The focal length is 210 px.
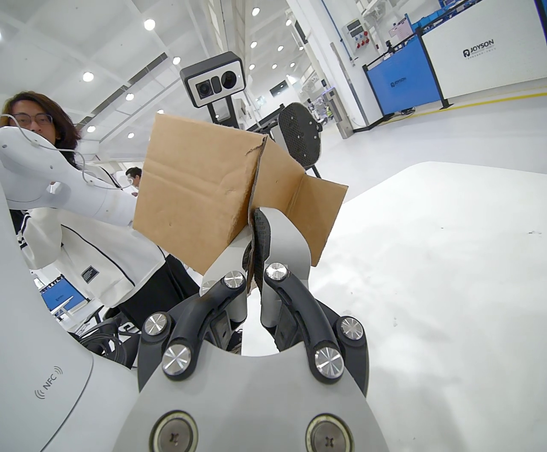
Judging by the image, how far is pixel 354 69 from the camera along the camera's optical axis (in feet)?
11.209

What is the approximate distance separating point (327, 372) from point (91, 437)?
1.084ft

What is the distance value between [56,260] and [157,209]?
0.767 metres

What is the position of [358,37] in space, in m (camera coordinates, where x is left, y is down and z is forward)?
(-1.697, -3.141, 3.119)

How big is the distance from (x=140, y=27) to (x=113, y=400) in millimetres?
5130

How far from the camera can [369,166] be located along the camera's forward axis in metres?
2.454

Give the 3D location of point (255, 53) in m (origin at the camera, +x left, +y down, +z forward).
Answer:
(0.028, -4.548, 5.188)

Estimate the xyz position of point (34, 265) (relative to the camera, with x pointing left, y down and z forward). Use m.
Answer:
(0.642, 0.109, 0.591)

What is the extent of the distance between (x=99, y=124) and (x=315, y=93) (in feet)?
16.845

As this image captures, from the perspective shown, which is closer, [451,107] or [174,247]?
[174,247]

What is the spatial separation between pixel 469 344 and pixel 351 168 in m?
2.897

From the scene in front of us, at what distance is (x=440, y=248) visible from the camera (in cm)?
30.1

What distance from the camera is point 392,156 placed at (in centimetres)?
231.8

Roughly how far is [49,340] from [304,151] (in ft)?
1.164

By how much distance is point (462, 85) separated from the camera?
7.603 ft

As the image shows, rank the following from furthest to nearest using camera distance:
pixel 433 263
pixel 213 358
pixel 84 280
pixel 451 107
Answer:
pixel 451 107, pixel 84 280, pixel 433 263, pixel 213 358

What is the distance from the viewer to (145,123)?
5.566 meters

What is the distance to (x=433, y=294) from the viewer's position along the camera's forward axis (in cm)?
25.5

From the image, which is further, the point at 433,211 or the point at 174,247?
the point at 433,211

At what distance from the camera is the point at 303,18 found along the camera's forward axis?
10.672 feet

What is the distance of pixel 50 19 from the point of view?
244.8 cm

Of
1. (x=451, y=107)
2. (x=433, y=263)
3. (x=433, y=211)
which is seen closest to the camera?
(x=433, y=263)
